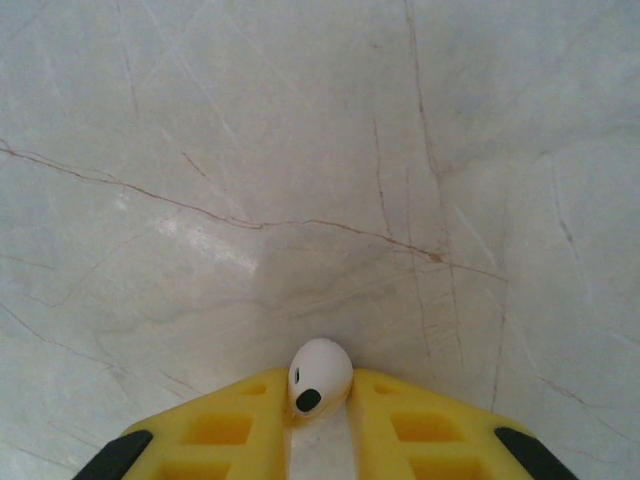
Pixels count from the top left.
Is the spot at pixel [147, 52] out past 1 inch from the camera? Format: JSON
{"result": true}
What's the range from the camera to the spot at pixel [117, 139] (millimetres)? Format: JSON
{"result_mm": 82}
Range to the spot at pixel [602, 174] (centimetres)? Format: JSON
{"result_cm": 6.6}
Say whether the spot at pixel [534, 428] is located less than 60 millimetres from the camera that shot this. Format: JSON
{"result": false}
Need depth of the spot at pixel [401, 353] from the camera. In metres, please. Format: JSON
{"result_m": 0.086}
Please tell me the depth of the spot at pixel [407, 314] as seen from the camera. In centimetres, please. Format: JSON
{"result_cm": 8.3}
